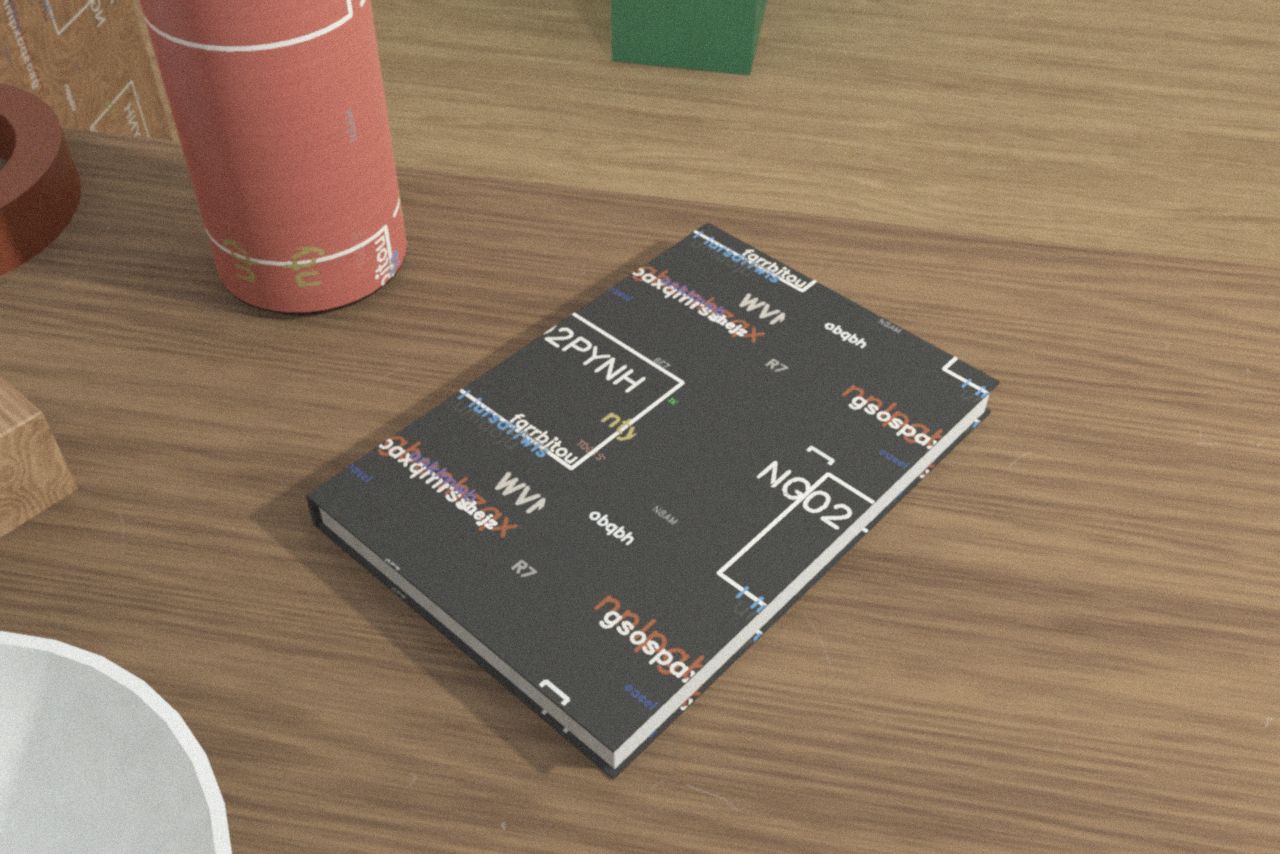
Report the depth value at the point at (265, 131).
378 mm
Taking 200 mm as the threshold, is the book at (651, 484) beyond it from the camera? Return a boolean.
true
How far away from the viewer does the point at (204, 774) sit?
268 mm
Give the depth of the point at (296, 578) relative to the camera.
357 mm
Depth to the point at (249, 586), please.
355 mm
